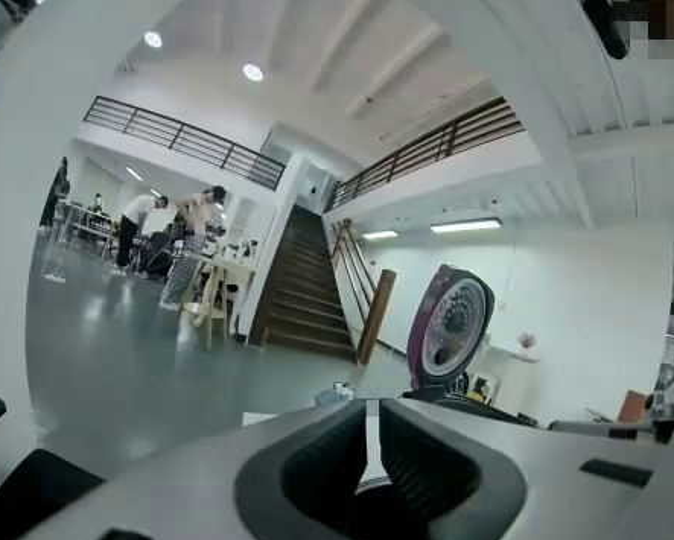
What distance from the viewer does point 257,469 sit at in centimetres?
5.0

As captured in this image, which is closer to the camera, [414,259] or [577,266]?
[577,266]

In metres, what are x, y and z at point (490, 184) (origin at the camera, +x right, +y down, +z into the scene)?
(1.573, -0.929, 2.015)

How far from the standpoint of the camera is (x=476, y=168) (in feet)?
6.72

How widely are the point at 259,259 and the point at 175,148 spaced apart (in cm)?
454.7

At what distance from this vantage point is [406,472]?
7.1 cm

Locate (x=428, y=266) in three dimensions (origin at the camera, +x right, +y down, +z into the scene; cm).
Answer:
(164.4, -7.0, 393.0)

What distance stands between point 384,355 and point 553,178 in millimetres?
3369

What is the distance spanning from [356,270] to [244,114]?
4.85m

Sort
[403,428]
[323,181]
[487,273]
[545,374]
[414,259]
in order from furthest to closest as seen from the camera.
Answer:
[323,181]
[414,259]
[487,273]
[545,374]
[403,428]

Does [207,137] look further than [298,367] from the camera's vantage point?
Yes

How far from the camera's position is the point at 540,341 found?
1878mm

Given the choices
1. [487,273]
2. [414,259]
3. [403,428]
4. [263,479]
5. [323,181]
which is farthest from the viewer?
[323,181]

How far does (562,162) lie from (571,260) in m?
1.32

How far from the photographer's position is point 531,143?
148.9 cm

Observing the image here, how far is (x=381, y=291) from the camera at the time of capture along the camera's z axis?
2.86m

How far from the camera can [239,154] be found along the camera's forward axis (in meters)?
5.13

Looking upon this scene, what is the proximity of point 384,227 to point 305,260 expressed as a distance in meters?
1.87

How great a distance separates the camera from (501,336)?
2.35 m

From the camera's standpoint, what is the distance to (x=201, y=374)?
4.758ft

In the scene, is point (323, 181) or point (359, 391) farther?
point (323, 181)

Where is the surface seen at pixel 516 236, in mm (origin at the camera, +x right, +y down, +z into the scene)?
(2440, -507, 2578)

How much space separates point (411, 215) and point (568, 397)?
11.435ft
